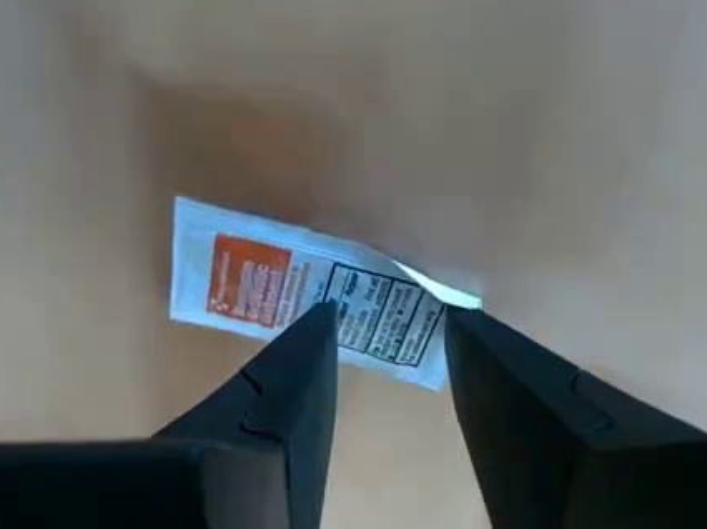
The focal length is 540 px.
teleop check: sideways distance from claw to the small white packet at (303,290)?

left 19 mm

The small white packet at (303,290) — depth?

110 mm

Compute the up-down displacement of the small white packet at (303,290) from the gripper's pointing axis in the gripper's frame.

up 6 mm

